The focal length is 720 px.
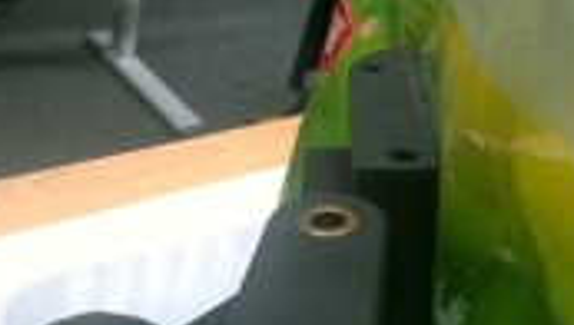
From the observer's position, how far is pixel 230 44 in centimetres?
222.8

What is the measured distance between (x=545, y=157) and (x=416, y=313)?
0.105 ft

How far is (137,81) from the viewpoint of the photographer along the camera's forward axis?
6.179 ft

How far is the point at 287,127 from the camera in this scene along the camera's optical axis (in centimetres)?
58.2

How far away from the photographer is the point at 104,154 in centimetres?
163.6

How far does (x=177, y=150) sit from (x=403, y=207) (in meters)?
0.447

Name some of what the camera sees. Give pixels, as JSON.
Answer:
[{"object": "glossy green film", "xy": [525, 144]}]

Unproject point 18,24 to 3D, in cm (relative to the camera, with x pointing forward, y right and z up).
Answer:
(206.2, -73.5, 38.3)

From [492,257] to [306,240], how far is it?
0.019 m

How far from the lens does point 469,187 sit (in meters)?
0.075

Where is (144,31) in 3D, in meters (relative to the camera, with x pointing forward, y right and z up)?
(2.192, -0.418, 0.393)

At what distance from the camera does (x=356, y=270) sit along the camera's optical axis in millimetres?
69

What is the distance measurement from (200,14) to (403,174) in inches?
92.93

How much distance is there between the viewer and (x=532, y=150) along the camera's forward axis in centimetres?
6.4

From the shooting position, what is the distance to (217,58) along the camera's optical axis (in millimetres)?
2137
